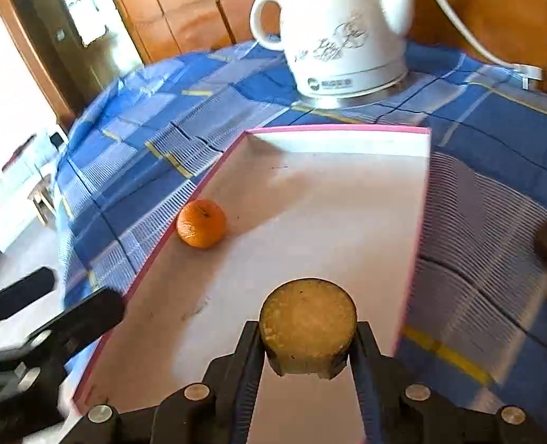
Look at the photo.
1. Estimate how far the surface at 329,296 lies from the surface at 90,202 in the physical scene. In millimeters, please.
402 mm or so.
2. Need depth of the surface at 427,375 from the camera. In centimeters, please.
Close to 14.4 cm.
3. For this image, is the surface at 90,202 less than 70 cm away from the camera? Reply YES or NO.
YES.
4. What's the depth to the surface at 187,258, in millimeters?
Depth: 267 mm.
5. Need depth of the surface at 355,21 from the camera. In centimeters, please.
I'd say 29.1 cm.
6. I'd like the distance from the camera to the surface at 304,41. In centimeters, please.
It's roughly 32.7 cm from the lens.
